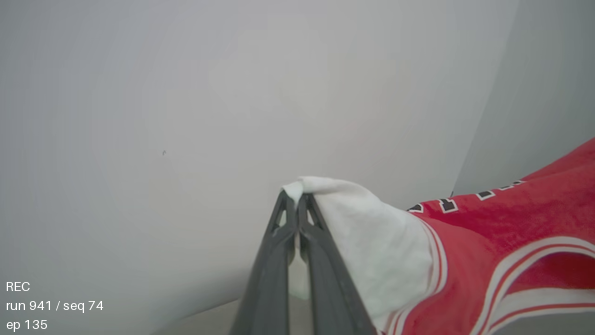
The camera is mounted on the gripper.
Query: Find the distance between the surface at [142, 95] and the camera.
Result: Roughly 37.3cm.
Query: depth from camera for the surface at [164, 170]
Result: Looks like 43.4cm.
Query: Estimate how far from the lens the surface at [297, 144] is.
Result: The surface at [297, 144] sits about 50.0cm away.
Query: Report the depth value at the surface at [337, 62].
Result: Maybe 45.2cm.
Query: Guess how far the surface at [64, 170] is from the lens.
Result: The surface at [64, 170] sits about 38.1cm away.
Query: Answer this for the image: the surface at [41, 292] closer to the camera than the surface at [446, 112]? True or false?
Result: true
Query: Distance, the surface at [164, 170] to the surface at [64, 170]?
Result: Around 15.8cm.
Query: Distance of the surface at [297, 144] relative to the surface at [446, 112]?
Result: Best guess: 41.7cm.
